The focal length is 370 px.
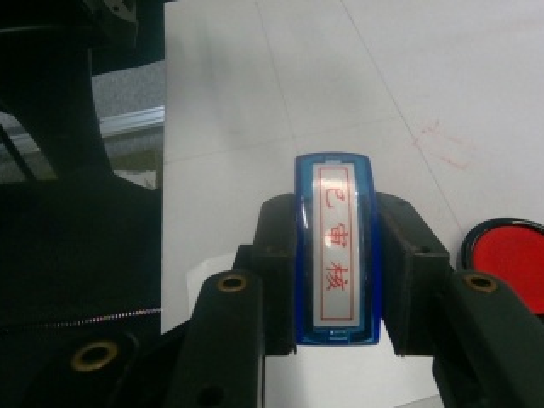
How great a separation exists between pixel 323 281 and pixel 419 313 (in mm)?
23

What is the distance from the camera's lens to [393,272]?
8.0cm

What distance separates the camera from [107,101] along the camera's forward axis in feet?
4.65

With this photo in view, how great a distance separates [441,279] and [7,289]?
309 millimetres

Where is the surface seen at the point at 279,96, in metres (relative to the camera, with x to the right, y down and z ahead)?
(0.007, -0.097, 0.332)

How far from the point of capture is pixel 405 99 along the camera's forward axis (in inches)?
12.22

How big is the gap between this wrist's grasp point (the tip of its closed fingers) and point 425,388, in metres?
0.14

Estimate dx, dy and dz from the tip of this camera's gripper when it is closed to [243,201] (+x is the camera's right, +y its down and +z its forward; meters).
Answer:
(-0.038, -0.008, 0.162)

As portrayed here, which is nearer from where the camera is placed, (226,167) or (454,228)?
(454,228)

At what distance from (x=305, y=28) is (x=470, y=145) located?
0.21 meters

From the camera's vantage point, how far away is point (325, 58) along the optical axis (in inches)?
13.97

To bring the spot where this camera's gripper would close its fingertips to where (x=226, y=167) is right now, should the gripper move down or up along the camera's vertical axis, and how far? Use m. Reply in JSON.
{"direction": "up", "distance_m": 0.035}

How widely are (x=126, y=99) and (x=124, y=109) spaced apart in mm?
54

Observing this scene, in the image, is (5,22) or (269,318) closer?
(269,318)

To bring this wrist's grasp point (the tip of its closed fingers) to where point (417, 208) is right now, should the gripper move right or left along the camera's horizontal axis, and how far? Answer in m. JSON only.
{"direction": "right", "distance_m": 0.084}

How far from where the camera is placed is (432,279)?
0.07 meters

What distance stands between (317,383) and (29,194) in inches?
12.82

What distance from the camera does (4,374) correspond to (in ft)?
0.79

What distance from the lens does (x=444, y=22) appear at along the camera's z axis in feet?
1.19

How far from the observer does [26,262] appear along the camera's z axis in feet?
0.98

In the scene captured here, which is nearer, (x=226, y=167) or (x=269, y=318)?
(x=269, y=318)

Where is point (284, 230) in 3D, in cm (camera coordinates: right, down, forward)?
(0.3, 0.6, 8.7)

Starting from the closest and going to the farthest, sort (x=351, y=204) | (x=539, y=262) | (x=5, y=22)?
(x=351, y=204)
(x=539, y=262)
(x=5, y=22)

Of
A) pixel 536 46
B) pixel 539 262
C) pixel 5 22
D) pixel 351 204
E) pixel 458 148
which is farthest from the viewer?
pixel 536 46

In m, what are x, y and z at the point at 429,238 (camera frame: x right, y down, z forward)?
(0.034, 0.008, 0.078)

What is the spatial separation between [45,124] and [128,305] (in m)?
0.24

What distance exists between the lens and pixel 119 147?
1.28m
